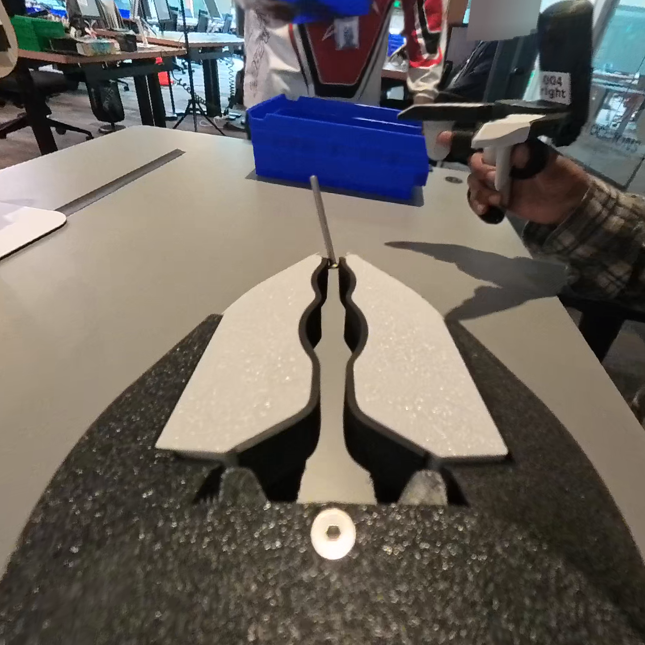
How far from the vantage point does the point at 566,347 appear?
0.326m

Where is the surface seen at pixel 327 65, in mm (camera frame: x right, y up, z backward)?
(12, 602, -777)

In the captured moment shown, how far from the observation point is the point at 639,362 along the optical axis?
1369mm

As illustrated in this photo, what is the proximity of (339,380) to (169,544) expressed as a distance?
0.227 metres

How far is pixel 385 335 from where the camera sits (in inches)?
3.54

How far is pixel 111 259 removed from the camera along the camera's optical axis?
0.371 m

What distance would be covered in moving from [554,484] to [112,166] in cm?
68.9

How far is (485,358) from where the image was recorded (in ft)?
0.275

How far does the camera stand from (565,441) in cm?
6.7

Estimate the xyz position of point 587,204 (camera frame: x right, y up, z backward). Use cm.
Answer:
(26.9, 12.3, -34.4)

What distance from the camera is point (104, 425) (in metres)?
0.071

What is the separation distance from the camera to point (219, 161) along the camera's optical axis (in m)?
0.639

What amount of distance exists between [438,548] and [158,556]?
0.037 meters

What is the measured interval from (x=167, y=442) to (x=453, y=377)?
5.8 centimetres

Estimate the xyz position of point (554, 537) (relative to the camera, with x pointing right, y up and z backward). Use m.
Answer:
(0.035, -0.031, -0.056)

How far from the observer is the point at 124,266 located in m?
0.365
